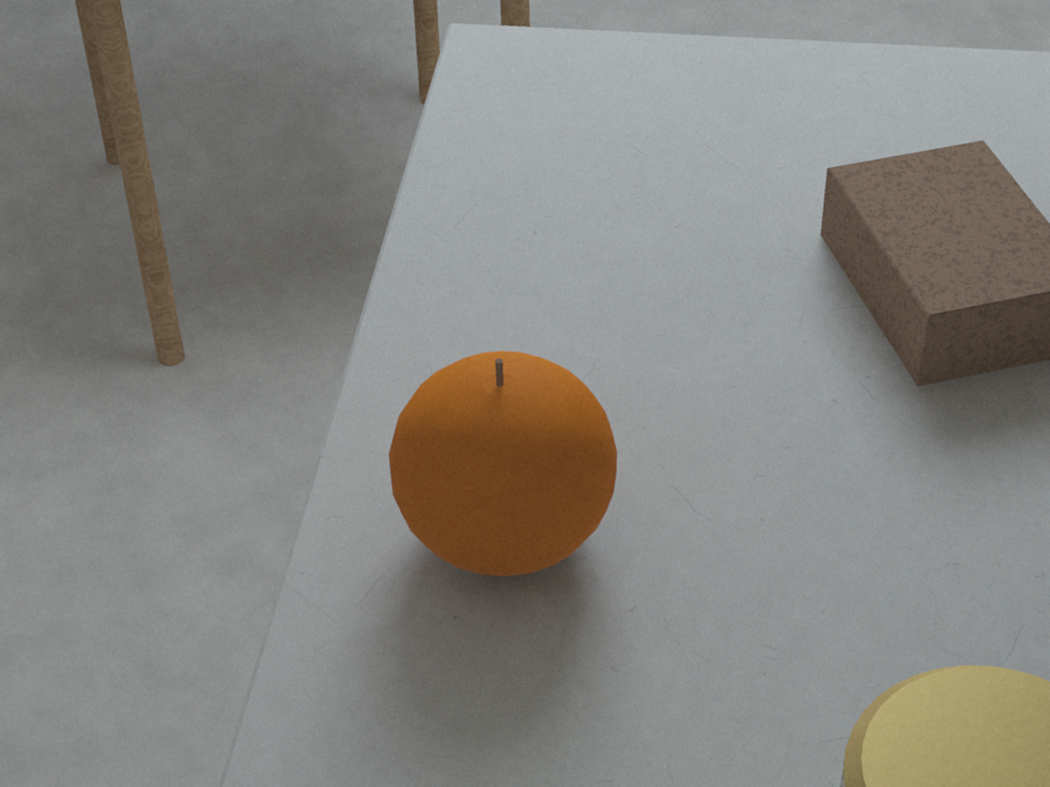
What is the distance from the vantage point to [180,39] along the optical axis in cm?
247.1

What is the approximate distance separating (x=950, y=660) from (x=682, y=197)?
0.897ft

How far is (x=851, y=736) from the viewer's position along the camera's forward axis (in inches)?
19.16

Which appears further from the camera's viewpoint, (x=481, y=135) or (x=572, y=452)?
(x=481, y=135)

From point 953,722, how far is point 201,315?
5.381 ft

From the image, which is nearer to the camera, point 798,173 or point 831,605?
point 831,605

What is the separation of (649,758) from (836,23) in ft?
6.48

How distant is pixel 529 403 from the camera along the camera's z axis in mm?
637

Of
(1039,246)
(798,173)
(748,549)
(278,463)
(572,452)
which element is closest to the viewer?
(572,452)

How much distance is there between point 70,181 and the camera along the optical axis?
88.28 inches

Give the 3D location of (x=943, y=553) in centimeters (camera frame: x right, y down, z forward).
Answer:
(14.7, 5.6, 67.9)

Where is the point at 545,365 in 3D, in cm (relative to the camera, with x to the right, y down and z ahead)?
(0.7, -0.9, 65.5)

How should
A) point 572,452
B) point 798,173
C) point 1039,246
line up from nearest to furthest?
point 572,452
point 1039,246
point 798,173

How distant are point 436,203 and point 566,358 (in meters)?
0.12

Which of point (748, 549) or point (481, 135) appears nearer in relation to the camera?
point (748, 549)

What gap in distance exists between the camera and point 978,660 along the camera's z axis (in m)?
0.64

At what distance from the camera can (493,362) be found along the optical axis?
2.142 ft

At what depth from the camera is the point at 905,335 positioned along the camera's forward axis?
29.37 inches

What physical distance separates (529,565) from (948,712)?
193mm

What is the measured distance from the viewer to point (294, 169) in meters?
2.25

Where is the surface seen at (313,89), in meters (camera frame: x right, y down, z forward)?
(-0.259, -0.373, 2.377)

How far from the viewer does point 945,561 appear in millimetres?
676
